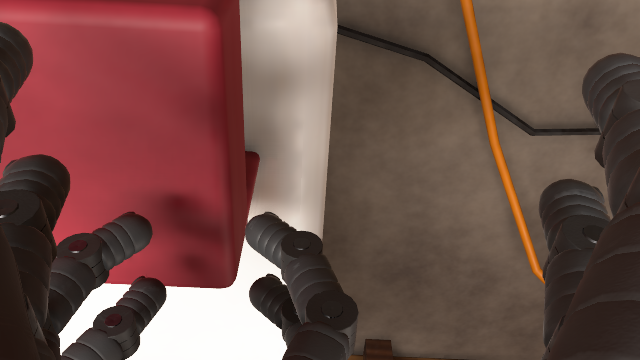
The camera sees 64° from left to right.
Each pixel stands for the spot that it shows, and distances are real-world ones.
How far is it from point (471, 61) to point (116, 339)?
115.1 cm

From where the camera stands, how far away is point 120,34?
0.193m

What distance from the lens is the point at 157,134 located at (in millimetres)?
217

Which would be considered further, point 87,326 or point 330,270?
point 87,326

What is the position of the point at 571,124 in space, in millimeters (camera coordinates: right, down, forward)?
(638, -141, 1303)

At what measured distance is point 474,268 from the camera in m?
1.595

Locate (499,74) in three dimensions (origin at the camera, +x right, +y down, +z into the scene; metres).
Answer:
(0.429, -0.252, 1.229)

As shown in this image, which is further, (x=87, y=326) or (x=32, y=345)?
(x=87, y=326)

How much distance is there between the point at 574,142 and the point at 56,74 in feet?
4.481

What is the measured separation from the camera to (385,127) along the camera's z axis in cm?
131.5

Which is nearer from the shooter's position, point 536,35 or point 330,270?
point 330,270

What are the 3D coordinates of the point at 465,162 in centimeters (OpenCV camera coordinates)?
(38.8, -4.7, 137.3)

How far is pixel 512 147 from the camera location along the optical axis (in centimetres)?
134.4

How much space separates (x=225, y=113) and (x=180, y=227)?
64 mm

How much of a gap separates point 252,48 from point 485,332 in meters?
1.684

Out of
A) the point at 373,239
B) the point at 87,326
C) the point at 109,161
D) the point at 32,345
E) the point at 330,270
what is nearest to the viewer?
the point at 32,345

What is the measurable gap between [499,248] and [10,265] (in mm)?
1603

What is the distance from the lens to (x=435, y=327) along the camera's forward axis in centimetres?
175.5

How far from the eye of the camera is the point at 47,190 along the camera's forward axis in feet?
0.433

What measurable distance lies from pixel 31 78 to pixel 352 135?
1.146m

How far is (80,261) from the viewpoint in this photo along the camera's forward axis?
185mm

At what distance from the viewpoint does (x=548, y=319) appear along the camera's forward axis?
109mm

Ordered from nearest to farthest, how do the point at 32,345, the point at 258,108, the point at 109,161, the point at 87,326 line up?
the point at 32,345 < the point at 109,161 < the point at 258,108 < the point at 87,326
